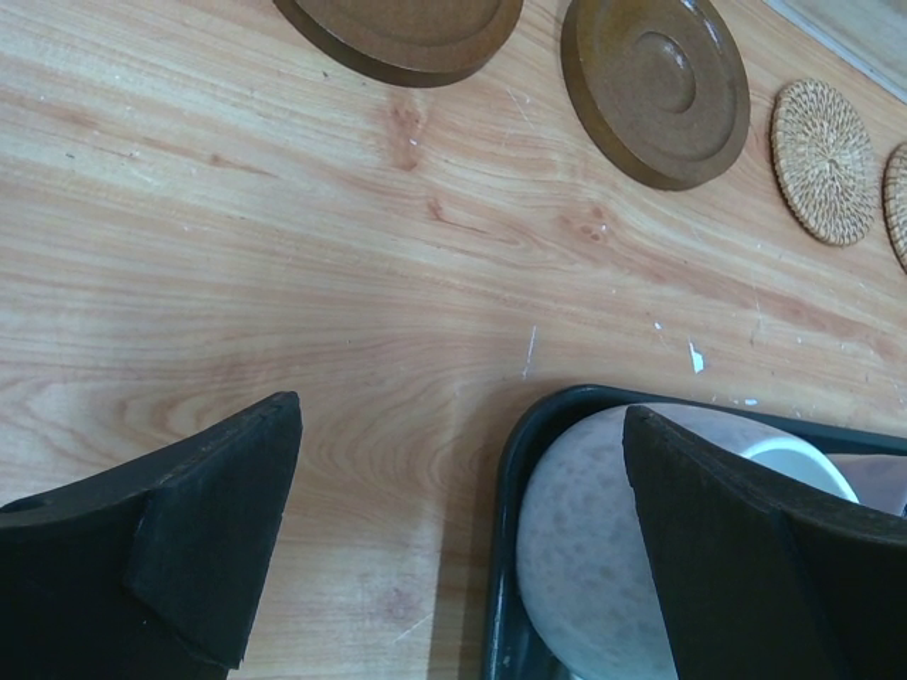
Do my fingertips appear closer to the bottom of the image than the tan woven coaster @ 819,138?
yes
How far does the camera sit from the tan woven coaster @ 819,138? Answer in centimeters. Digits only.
31.5
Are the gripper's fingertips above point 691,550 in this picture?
yes
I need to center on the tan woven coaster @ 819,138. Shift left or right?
right
